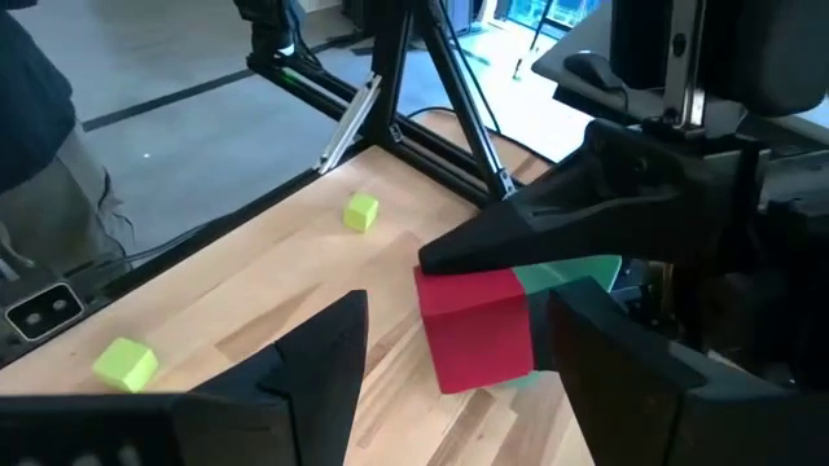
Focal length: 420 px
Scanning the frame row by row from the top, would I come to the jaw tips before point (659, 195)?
No.
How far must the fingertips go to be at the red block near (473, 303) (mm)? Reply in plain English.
I'd put it at 11 millimeters.
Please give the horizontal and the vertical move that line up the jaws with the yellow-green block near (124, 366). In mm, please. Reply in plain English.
It needs 242 millimeters left and 154 millimeters down.
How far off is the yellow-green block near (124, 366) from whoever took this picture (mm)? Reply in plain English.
I'd say 321 millimeters.
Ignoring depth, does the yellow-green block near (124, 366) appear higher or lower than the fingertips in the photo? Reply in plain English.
In the photo, the yellow-green block near (124, 366) appears lower than the fingertips.
